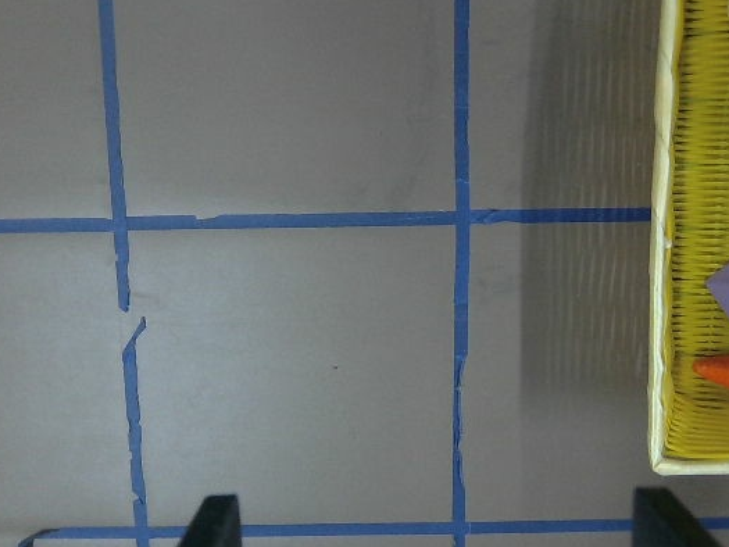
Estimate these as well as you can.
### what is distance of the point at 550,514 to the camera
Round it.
49 cm

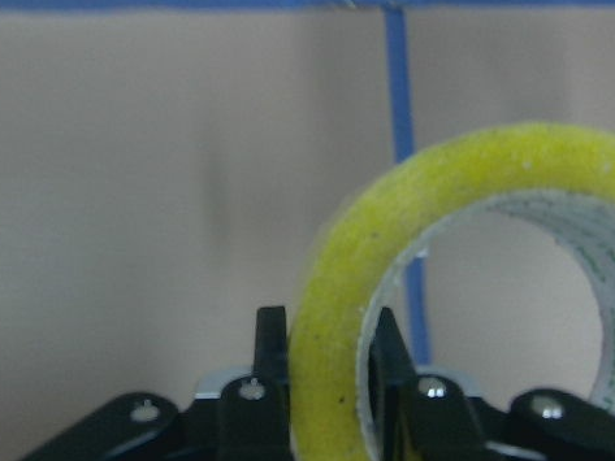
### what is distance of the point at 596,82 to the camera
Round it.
28 cm

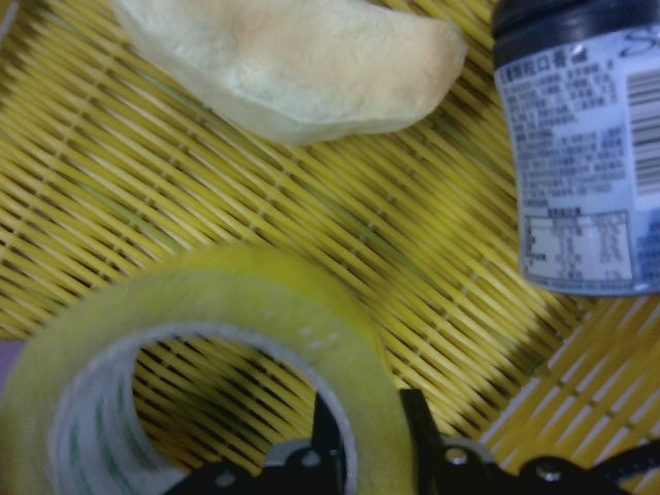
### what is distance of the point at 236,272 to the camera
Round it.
12 cm

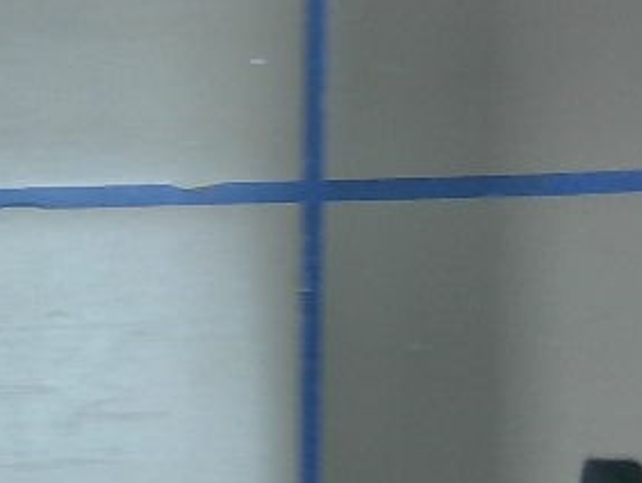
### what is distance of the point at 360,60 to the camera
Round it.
48 cm

